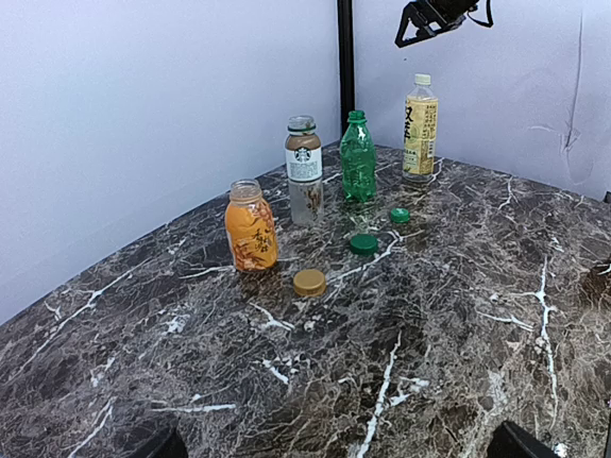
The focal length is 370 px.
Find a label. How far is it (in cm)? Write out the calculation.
Position in the image: (303, 162)
Endpoints: (287, 164), (321, 164)
Apparent size = 321 - 287 = 34 px
Real size ~ 5.0 cm
Depth = focal length * real size / apparent size = 370 * 5.0 / 34 = 54.4 cm
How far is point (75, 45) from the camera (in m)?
0.394
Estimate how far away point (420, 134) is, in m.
0.654
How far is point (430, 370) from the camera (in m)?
0.334
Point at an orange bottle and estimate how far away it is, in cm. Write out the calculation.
Position in the image: (249, 218)
Endpoints: (241, 181), (258, 269)
Apparent size = sqrt((258 - 241)**2 + (269 - 181)**2) = 90 px
Real size ~ 11.4 cm
Depth = focal length * real size / apparent size = 370 * 11.4 / 90 = 46.9 cm
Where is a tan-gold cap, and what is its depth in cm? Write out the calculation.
Position in the image: (310, 281)
Endpoints: (293, 282), (325, 282)
Apparent size = 325 - 293 = 32 px
Real size ~ 3.9 cm
Depth = focal length * real size / apparent size = 370 * 3.9 / 32 = 45.1 cm
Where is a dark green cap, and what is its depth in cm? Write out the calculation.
Position in the image: (362, 244)
Endpoints: (351, 244), (377, 244)
Apparent size = 377 - 351 = 26 px
Real size ~ 3.7 cm
Depth = focal length * real size / apparent size = 370 * 3.7 / 26 = 52.7 cm
